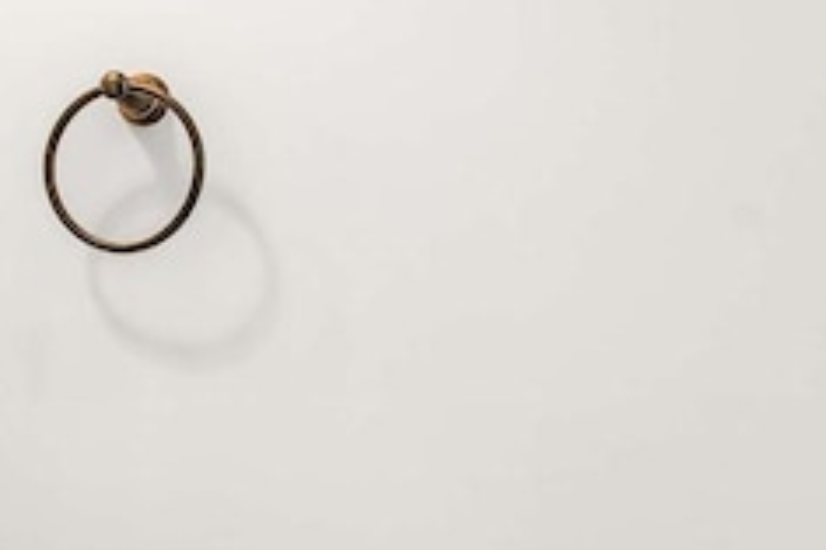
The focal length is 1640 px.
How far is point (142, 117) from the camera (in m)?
1.584
